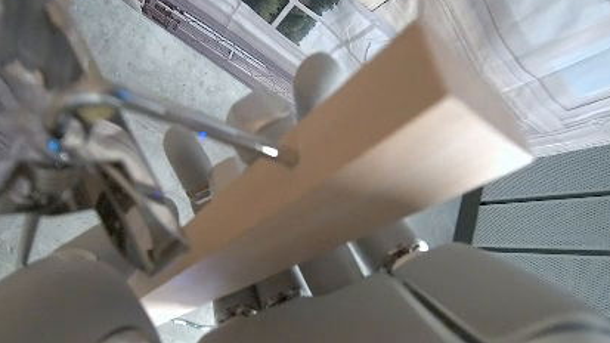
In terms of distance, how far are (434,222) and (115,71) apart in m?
1.35

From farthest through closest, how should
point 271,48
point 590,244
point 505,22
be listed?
1. point 590,244
2. point 271,48
3. point 505,22

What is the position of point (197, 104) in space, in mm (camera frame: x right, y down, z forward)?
(-302, -170, 899)

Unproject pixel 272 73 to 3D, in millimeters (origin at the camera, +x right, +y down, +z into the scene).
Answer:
(-84, -212, 814)

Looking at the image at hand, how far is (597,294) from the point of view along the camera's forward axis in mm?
1182

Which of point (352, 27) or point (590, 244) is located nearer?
point (352, 27)

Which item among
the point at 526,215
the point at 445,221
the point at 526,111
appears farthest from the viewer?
the point at 445,221

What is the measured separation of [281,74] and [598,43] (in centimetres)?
52.8

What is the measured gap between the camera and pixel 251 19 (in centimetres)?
70.1

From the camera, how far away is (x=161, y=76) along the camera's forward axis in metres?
0.85

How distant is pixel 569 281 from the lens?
1245 mm

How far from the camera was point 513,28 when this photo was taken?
49.3 cm

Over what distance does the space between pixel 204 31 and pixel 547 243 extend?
1.34 m

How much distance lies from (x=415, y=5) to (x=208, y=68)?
0.57 m

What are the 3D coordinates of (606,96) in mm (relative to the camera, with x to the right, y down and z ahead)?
(403, -87, 549)

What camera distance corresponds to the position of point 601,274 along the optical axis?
3.927ft

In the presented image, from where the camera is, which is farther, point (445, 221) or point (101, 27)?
point (445, 221)

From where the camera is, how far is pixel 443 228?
5.156ft

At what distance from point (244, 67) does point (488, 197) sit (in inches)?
48.69

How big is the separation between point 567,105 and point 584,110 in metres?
0.02

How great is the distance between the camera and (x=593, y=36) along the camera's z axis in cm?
46.9

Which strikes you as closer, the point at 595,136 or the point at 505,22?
the point at 505,22

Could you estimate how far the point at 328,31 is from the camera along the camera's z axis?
2.218ft
